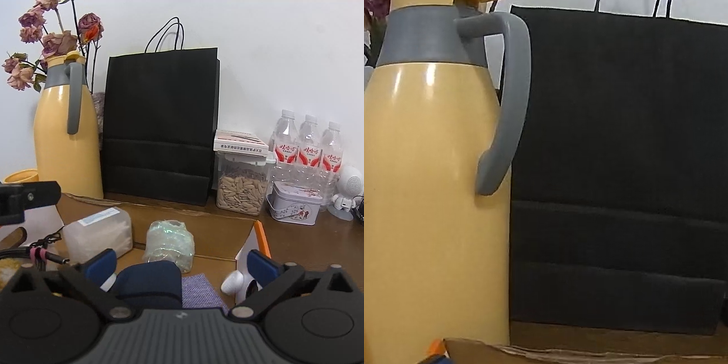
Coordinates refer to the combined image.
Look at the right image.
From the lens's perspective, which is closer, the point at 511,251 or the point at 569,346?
the point at 569,346

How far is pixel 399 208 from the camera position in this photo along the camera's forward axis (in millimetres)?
297

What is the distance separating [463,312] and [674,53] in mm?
306

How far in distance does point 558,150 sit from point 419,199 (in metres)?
0.176

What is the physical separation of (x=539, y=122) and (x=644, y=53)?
0.406 feet

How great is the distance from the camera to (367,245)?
0.307 m

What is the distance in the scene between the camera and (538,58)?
1.410ft

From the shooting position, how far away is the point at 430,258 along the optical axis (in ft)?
0.994

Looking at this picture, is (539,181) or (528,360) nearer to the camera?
(528,360)

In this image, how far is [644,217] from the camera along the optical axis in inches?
16.85

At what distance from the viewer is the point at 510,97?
27.8 centimetres

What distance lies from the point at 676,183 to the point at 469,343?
0.257 m

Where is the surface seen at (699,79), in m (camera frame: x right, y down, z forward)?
(0.146, -0.103, 0.403)

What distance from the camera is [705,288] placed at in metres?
0.423

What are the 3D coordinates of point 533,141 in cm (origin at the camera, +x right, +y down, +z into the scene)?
(-1.3, -4.0, 43.7)

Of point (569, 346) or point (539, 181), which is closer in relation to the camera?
point (569, 346)

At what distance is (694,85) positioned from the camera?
40.5 centimetres
